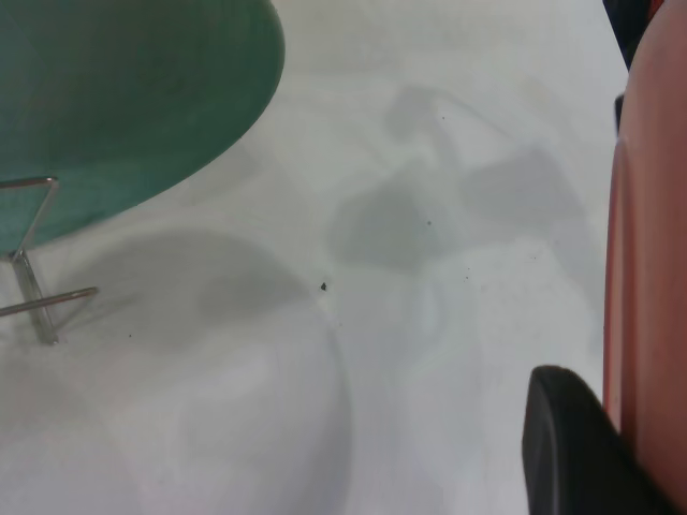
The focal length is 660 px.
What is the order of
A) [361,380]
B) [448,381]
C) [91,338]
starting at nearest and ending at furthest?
[91,338], [361,380], [448,381]

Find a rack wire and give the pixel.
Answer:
[32, 279]

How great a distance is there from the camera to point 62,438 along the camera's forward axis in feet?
0.917

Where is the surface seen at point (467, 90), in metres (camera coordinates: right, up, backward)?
(0.092, 0.138, -0.520)

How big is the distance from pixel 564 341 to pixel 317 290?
24.0 cm

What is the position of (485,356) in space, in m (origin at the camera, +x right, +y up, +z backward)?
(0.094, -0.064, -0.458)

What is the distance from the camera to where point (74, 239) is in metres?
0.301

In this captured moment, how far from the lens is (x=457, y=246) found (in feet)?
1.534

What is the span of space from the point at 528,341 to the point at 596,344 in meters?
0.091

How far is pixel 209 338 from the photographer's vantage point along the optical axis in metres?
0.332

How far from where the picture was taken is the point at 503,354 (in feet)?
1.546

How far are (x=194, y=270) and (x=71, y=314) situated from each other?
0.064 metres

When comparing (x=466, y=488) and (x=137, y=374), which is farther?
(x=466, y=488)

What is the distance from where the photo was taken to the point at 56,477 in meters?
0.275

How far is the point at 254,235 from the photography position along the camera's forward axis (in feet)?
1.191

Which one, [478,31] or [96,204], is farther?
[478,31]

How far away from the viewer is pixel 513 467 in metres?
0.448

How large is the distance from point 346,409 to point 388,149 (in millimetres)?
179
